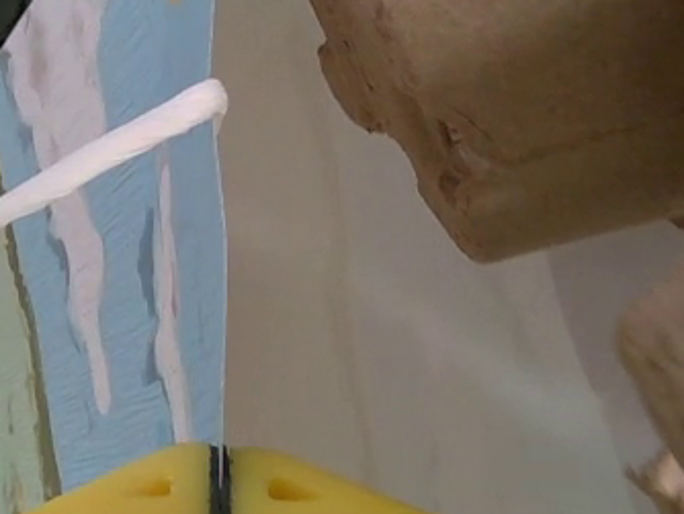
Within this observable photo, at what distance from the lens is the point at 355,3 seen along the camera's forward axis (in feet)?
0.370

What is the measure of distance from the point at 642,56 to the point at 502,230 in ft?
0.110

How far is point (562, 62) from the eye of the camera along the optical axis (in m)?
0.101

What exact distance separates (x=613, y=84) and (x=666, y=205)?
25 millimetres

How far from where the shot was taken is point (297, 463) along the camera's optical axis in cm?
8.6

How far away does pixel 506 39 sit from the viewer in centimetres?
10.0

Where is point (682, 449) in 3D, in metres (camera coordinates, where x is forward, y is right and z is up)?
(0.072, 0.028, -0.016)

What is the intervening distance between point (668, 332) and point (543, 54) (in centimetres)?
4.2

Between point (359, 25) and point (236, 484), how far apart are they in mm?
67

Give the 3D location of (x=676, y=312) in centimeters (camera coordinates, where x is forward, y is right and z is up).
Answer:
(7.2, 2.7, -0.4)

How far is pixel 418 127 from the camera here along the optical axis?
0.122 m

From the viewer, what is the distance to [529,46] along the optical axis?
3.94 inches

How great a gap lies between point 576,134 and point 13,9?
0.995ft

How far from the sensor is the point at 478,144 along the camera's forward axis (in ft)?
0.378

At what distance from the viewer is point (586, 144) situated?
11.0 centimetres

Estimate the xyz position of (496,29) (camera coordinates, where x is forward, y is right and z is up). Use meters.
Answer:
(0.100, 0.019, 0.028)

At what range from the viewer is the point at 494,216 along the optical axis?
122mm
